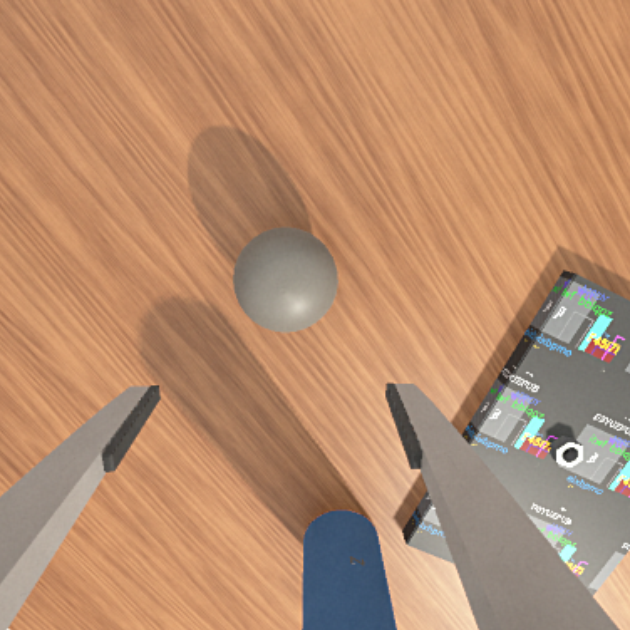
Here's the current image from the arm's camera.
Is the nut on the gripper's right or left side? Answer: right
Relative to where the hand is now, is the spot at (180,0) left or right? Answer: left
distance left right from fingers to the spot at (443,406)? Report lengths in centimeters. Answer: 9.9 centimeters right
What planar nudge makes the fingers point straight at the can? Report lengths in centimeters. Answer: 3.1 centimeters right; 16.0 centimeters down
